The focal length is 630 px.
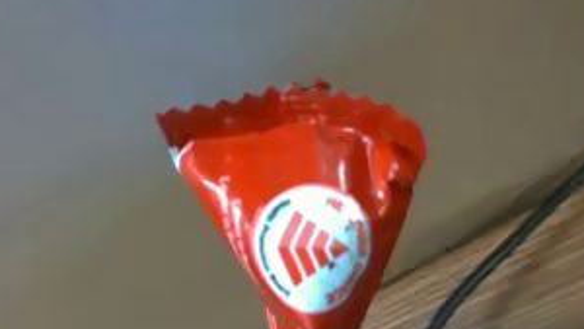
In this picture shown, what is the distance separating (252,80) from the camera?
0.556 feet

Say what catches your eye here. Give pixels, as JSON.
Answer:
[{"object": "red wrapper", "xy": [308, 220]}]

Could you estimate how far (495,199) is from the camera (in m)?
0.24

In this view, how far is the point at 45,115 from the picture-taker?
0.548 ft

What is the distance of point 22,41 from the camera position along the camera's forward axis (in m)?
0.15

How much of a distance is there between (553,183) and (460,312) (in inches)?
2.48

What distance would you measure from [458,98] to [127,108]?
96mm

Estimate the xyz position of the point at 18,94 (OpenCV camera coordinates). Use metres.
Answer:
(-0.069, -0.018, 0.160)

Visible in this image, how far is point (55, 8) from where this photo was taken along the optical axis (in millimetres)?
142

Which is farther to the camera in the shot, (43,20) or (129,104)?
(129,104)

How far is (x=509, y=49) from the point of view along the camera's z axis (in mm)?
174

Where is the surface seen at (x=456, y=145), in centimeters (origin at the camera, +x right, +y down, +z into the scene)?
(5.4, -0.6, 20.6)

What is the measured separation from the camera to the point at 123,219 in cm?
20.9

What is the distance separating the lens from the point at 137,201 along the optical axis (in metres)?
0.20

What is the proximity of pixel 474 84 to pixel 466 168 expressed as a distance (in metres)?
0.04

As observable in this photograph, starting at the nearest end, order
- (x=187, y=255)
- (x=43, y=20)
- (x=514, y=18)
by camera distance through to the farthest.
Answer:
(x=43, y=20), (x=514, y=18), (x=187, y=255)

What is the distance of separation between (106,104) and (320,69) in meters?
0.06

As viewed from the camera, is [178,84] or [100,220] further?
[100,220]
